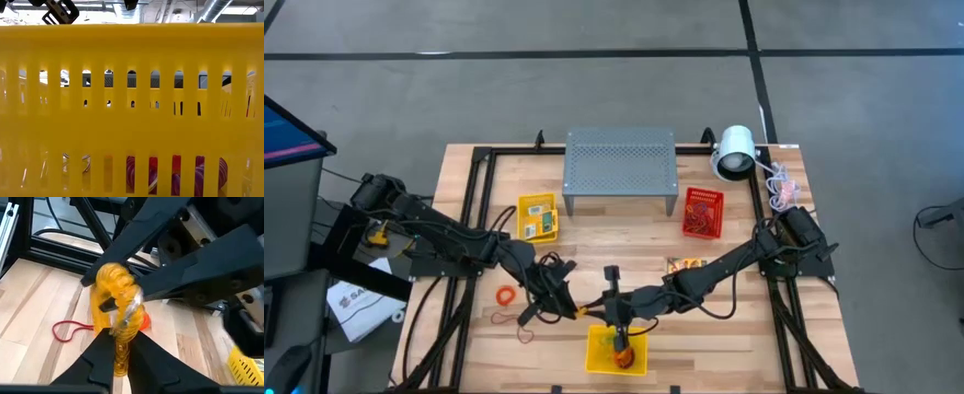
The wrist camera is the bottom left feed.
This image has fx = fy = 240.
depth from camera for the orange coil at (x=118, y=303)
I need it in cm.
About 9.3 cm.
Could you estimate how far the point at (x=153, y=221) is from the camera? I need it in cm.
Its depth is about 11.6 cm.
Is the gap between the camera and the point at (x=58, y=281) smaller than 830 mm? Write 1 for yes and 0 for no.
1
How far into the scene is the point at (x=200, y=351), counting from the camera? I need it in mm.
Close to 407 mm.
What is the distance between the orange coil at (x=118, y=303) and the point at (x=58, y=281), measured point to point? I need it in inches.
Close to 14.3 in.
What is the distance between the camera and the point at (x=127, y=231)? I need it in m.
That's 0.111 m.
